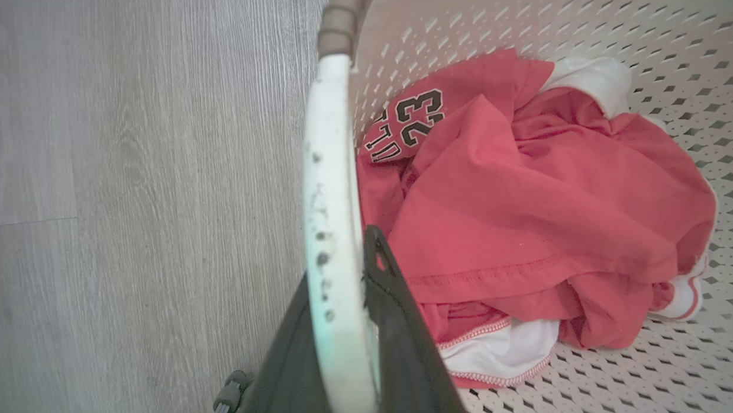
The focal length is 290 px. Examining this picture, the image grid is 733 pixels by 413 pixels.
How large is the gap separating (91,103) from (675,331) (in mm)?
613

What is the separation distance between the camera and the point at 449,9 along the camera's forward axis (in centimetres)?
13.4

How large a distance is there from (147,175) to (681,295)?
20.44 inches

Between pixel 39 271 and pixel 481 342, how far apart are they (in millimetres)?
501

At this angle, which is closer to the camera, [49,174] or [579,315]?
[579,315]

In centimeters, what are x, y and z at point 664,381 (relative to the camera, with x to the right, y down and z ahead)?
(17.3, 10.2, 16.2)

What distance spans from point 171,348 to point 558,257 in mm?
431

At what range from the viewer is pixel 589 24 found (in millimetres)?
162

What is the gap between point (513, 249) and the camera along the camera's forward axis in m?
0.16

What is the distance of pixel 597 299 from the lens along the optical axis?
0.17 metres

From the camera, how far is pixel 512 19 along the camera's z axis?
0.15 metres

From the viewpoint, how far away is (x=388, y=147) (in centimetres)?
18.2

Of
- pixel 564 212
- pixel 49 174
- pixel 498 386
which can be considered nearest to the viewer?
pixel 564 212

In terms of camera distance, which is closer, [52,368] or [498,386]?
[498,386]

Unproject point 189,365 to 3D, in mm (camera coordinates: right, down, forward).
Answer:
(-225, 202, 361)

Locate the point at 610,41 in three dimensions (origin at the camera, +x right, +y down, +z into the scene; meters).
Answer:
(0.154, -0.104, 0.173)

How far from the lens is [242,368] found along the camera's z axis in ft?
1.22

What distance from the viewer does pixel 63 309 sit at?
0.34 meters

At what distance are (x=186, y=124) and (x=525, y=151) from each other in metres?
0.38

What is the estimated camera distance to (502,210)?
5.81 inches

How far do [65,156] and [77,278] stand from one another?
15.2 centimetres

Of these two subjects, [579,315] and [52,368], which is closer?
[579,315]

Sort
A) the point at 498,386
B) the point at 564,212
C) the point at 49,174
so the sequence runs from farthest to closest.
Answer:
1. the point at 49,174
2. the point at 498,386
3. the point at 564,212
